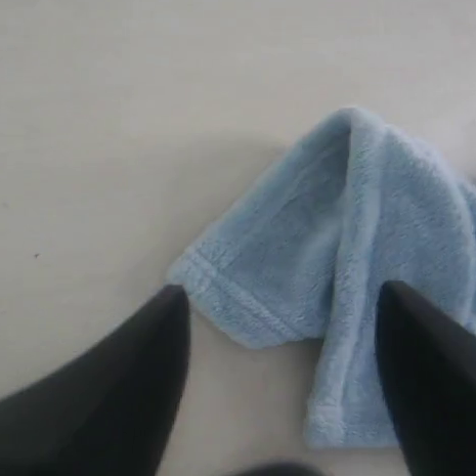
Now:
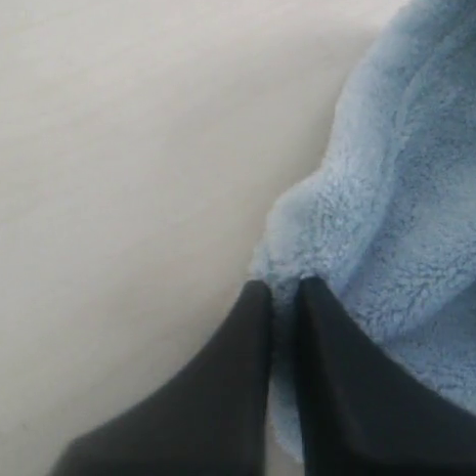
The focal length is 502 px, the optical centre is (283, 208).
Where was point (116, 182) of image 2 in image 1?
[167, 200]
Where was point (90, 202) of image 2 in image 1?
[155, 206]
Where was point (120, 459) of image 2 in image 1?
on the gripper
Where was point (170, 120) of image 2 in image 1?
[195, 179]
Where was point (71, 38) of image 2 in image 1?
[160, 136]
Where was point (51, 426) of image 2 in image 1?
[120, 297]
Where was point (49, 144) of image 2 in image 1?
[143, 178]
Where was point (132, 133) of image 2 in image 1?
[178, 181]
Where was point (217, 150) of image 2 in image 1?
[214, 196]
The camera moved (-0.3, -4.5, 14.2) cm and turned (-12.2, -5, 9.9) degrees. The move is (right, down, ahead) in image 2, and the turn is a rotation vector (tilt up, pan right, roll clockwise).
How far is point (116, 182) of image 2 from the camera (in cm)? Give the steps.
Match in image 1: (167, 200)
Lens distortion: small
Corrected for the turn = (167, 200) rotated by (12.2, 5, -9.9) degrees = (201, 109)
Shift in x = 201 − 116 = 85 px
Pixels from centre = 201 − 283 = -82 px
Depth = (focal length × move right − pixels from centre × move ahead) / shift = (502 × (-0.3) − (-82) × 14.2) / 85 = (-150.6 − (-1164.4)) / 85 = 1013.8 / 85 = 11.9 cm
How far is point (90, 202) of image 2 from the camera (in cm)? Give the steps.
Match in image 1: (155, 206)
Lens distortion: small
Corrected for the turn = (155, 206) rotated by (12.2, 5, -9.9) degrees = (191, 117)
Shift in x = 191 − 90 = 101 px
Pixels from centre = 191 − 283 = -92 px
Depth = (focal length × move right − pixels from centre × move ahead) / shift = (502 × (-0.3) − (-92) × 14.2) / 101 = (-150.6 − (-1306.4)) / 101 = 1155.8 / 101 = 11.4 cm
